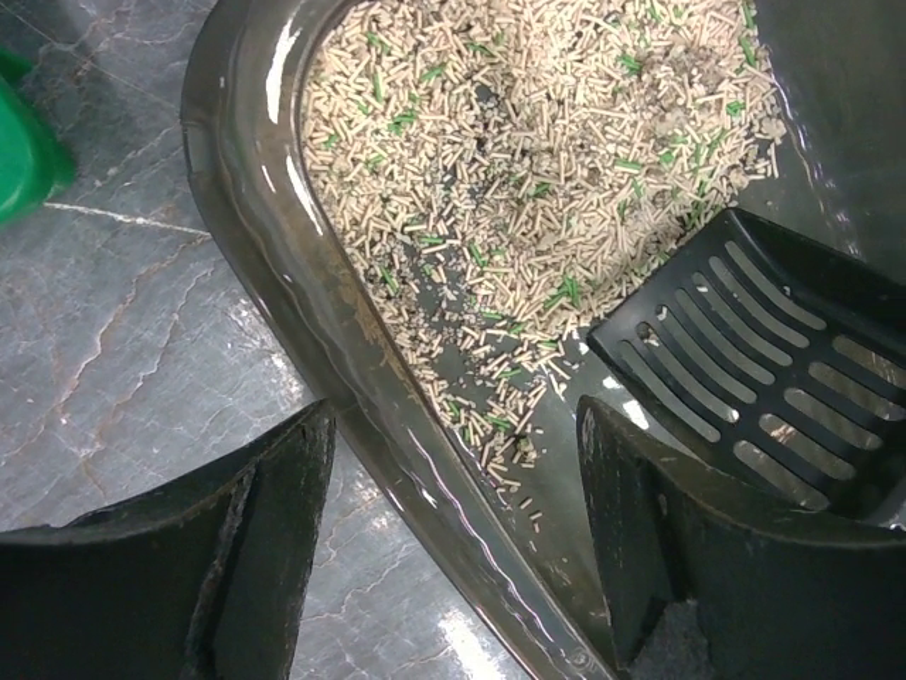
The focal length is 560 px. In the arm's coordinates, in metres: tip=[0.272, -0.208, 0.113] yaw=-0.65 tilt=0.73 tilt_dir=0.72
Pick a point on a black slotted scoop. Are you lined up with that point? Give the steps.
Black slotted scoop: pixel (762, 343)
Where the gripper would land, going straight down: (416, 350)
Offset right in the image ≈ 0.175 m
Offset up in the image ≈ -0.002 m
Image right, in the arm's axes = (cos(yaw), sin(yaw)) = (cos(-0.65), sin(-0.65)) = (0.796, -0.605)
Image up, in the arm's axes = (-sin(yaw), cos(yaw)) = (0.605, 0.796)
Move = offset right × image right + offset up × image up = 0.175 × (0.796, -0.605) + (-0.002) × (0.605, 0.796) = (0.138, -0.107) m
Goal = tip + move = (0.272, -0.208) + (0.138, -0.107) = (0.410, -0.315) m
Length of the move = √(0.138² + (-0.107)²) = 0.175 m
Lined up (within 0.02 m)? 0.175 ≥ 0.02, so no
